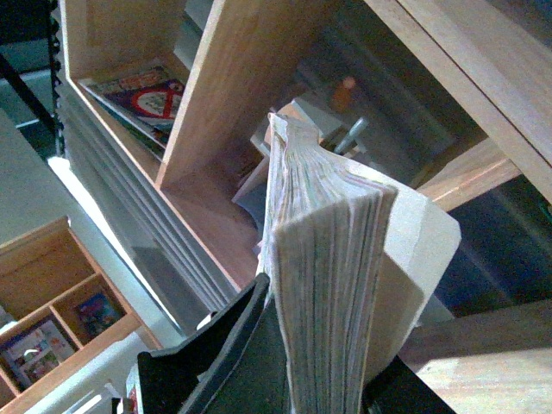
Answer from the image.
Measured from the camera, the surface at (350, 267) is 6.2 centimeters away.
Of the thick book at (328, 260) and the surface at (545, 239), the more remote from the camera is the surface at (545, 239).
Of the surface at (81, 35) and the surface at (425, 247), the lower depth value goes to the surface at (425, 247).
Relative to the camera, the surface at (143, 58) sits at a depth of 82.7 centimeters.
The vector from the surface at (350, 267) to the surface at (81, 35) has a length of 80.5 centimeters.
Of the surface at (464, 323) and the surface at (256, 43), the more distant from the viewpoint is the surface at (464, 323).
